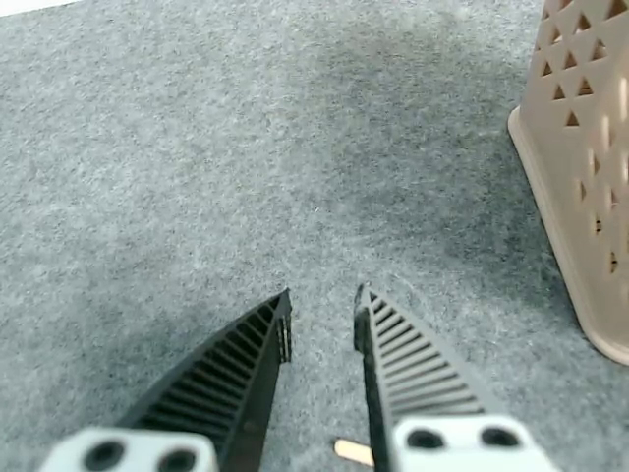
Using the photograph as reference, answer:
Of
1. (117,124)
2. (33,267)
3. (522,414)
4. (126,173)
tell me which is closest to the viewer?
(522,414)

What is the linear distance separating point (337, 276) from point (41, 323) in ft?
0.48

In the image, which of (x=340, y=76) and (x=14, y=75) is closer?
(x=340, y=76)

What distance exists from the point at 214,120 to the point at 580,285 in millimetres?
214

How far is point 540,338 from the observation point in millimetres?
172

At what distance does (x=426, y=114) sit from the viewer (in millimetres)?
248

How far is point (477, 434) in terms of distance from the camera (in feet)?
0.24

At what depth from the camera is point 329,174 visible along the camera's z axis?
235mm

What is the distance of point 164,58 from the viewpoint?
0.32 metres

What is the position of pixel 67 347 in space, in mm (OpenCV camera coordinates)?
(-115, 52, 209)

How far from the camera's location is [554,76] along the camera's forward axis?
0.18 m

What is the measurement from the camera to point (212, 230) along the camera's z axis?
230 mm

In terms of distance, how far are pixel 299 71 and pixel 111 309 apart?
7.14 inches

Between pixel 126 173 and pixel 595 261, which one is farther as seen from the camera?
pixel 126 173

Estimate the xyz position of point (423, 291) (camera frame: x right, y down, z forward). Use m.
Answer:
(0.047, 0.024, 0.191)

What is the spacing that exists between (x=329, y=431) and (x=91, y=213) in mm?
177

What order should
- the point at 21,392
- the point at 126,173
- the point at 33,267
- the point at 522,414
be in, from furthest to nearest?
the point at 126,173
the point at 33,267
the point at 21,392
the point at 522,414

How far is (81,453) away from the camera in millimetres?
70

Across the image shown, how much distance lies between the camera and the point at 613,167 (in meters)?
0.14

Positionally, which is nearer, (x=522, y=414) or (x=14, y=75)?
(x=522, y=414)

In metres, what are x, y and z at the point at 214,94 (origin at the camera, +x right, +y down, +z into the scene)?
(-0.064, -0.091, 0.288)

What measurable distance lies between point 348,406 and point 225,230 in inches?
4.19

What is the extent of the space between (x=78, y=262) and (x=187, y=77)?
145mm
